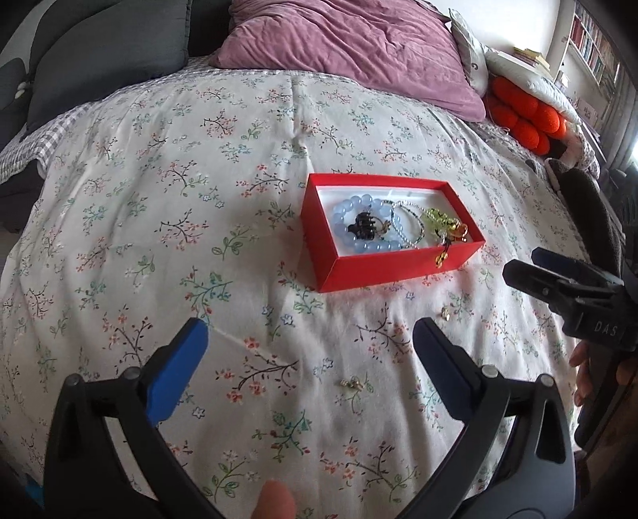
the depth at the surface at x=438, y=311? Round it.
Around 21 cm.
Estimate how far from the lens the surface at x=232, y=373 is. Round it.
Around 15 cm.
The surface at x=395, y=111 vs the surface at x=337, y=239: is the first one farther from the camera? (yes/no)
Yes.
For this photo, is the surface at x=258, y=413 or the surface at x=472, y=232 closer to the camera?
The surface at x=258, y=413.
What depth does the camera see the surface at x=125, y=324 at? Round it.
Around 16 cm.
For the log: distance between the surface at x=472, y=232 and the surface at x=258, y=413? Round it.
Around 27 cm.
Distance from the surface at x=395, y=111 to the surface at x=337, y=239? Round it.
Around 35 cm.
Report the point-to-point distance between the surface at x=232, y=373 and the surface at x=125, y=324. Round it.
Around 10 cm.
